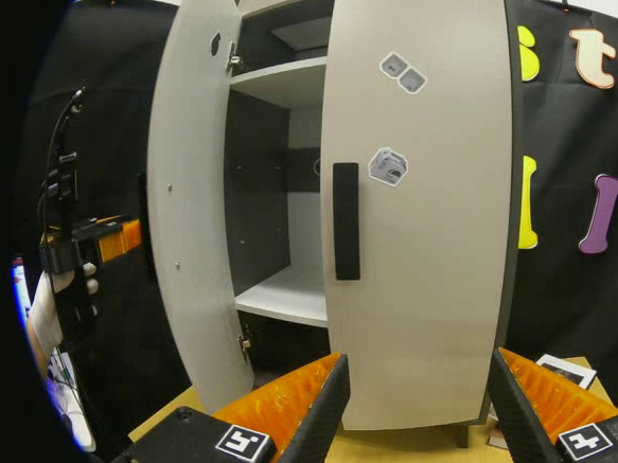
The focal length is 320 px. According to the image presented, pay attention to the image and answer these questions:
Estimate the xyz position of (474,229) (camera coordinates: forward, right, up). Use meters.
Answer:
(0.378, 0.212, 0.005)

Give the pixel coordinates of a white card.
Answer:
(564, 369)

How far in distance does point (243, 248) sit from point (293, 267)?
0.202 metres

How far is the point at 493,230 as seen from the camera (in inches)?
14.58

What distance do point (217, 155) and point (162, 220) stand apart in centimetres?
18.5

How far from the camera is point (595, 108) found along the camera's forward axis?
2.041 feet

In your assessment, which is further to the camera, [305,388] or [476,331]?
[476,331]

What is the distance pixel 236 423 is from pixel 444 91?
0.436m

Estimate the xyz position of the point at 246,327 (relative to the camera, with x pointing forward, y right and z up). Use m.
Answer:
(0.654, -0.147, -0.226)

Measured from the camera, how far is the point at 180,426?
0.248 ft

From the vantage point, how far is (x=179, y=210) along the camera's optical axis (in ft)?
1.652

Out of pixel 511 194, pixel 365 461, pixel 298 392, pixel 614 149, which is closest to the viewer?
pixel 298 392

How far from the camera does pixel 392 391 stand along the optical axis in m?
0.451

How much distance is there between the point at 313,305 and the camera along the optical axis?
0.575 m

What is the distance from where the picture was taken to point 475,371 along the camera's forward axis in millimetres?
410

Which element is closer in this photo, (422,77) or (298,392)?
(298,392)

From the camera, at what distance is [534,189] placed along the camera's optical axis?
2.493 feet

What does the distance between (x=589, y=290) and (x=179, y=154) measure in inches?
46.98
